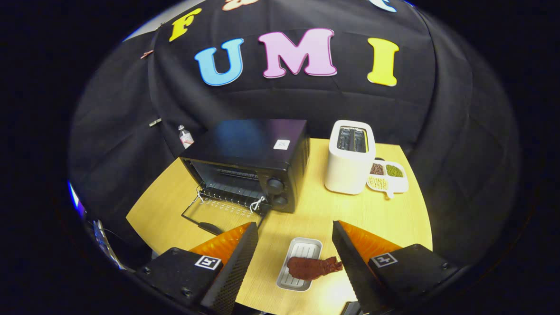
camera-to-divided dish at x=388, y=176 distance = 39.6 cm
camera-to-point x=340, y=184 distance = 37.8 cm
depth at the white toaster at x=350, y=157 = 32.6 cm
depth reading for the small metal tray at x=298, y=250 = 28.0 cm
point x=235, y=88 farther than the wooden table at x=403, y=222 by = 47.8 cm
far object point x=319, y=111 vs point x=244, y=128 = point x=319, y=111
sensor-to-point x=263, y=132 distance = 40.9 cm
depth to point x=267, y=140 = 37.2 cm
